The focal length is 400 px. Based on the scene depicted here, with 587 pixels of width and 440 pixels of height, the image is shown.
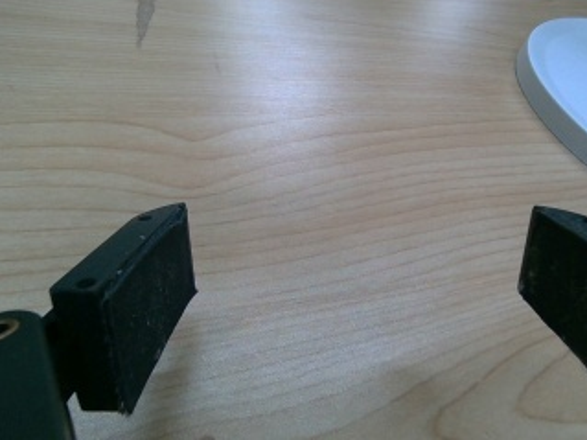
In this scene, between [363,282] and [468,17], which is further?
[468,17]

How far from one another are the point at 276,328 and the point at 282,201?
0.048 metres

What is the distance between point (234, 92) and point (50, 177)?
81 millimetres

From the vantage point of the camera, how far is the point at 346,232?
140mm

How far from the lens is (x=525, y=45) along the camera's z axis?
0.238 meters

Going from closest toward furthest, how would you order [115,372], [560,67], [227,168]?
1. [115,372]
2. [227,168]
3. [560,67]

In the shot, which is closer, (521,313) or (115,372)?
(115,372)

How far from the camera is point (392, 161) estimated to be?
0.167 metres

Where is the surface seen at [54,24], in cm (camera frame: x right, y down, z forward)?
(-11.0, -9.1, 19.0)

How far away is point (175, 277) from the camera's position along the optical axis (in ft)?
0.294

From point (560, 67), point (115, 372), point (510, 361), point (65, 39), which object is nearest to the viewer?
point (115, 372)

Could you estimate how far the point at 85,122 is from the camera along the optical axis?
0.155 meters

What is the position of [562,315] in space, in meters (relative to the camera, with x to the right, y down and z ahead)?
(0.051, 0.018, 0.073)

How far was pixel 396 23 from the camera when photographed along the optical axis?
0.249m

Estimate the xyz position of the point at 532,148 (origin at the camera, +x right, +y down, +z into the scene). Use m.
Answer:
(0.118, -0.035, 0.189)

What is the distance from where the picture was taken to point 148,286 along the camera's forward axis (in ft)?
0.256

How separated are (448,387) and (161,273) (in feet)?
0.280

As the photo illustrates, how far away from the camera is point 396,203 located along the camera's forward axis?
0.153 meters

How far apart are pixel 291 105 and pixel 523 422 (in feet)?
0.477

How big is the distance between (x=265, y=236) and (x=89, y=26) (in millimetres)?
143

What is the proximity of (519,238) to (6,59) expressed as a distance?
0.220 metres

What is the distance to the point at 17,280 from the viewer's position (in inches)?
4.48

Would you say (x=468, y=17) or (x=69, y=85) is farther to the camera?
(x=468, y=17)
